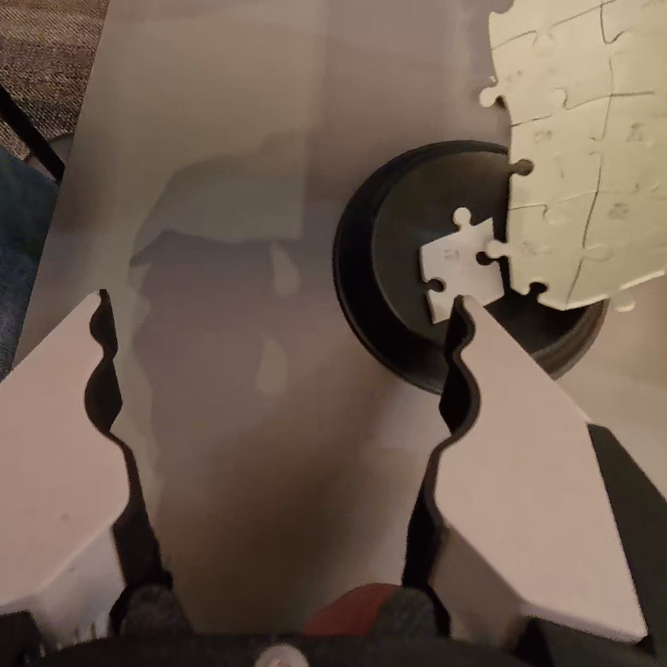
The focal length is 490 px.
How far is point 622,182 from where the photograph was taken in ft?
0.516

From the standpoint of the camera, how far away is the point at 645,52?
5.75 inches

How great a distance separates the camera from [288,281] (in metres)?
0.167

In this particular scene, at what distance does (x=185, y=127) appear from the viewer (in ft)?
0.577

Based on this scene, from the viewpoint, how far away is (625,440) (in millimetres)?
167

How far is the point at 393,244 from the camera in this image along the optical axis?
0.165 m

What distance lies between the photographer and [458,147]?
0.588 ft

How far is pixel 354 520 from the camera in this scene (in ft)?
0.501

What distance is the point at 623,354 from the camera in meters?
0.173
